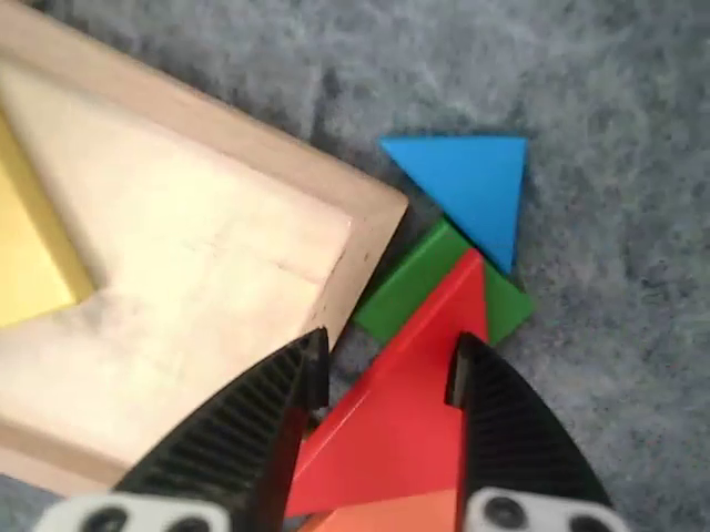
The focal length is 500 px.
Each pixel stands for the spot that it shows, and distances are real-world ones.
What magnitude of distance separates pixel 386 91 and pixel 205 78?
0.140 ft

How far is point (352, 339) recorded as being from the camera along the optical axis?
0.467ft

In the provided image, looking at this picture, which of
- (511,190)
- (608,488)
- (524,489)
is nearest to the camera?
(524,489)

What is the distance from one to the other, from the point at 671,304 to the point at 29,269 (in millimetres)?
165

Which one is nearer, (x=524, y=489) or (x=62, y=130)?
(x=524, y=489)

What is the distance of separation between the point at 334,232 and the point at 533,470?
2.71 inches

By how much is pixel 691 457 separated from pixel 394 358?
104 millimetres

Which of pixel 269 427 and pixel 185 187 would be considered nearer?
pixel 269 427

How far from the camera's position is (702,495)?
6.21 inches

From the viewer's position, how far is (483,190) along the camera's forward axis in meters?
0.118

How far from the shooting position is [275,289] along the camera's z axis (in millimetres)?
134

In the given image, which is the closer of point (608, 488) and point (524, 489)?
point (524, 489)

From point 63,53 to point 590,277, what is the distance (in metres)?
0.136

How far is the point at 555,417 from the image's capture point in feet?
0.308

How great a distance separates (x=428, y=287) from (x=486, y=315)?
0.054 feet

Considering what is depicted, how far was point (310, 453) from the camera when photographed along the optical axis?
0.441 feet

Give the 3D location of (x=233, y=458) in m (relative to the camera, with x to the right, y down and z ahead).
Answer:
(-0.019, 0.033, 0.084)

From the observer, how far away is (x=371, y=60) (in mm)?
117

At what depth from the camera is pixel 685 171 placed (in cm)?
12.4

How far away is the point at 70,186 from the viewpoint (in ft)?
0.409

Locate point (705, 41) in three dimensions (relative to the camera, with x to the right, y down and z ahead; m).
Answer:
(0.081, -0.050, 0.114)

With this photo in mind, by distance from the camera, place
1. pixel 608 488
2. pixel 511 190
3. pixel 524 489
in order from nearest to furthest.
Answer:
pixel 524 489 < pixel 511 190 < pixel 608 488

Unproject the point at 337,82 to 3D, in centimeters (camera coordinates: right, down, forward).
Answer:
(-0.3, -4.2, 11.9)
